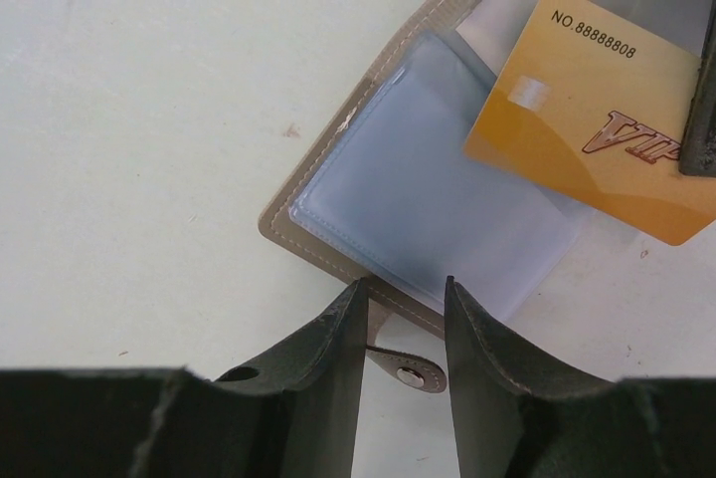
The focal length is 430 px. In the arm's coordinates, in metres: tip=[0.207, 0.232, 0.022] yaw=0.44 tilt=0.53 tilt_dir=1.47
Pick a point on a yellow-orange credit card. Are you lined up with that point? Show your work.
Yellow-orange credit card: pixel (580, 126)
Where the gripper would land: (401, 281)
Error right in the image ≈ 0.048 m
Error up in the image ≈ 0.056 m
Image right, in the arm's axes = (cos(yaw), sin(yaw)) = (cos(0.44), sin(0.44)) = (0.905, 0.426)
Image up, in the arm's axes = (-sin(yaw), cos(yaw)) = (-0.426, 0.905)
Move = error right × image right + error up × image up = 0.048 × (0.905, 0.426) + 0.056 × (-0.426, 0.905) = (0.020, 0.071) m
Target = tip + move = (0.207, 0.232) + (0.020, 0.071) = (0.227, 0.303) m
Distance to move = √(0.020² + 0.071²) = 0.074 m
Lined up (within 0.02 m)? 0.074 ≥ 0.02, so no
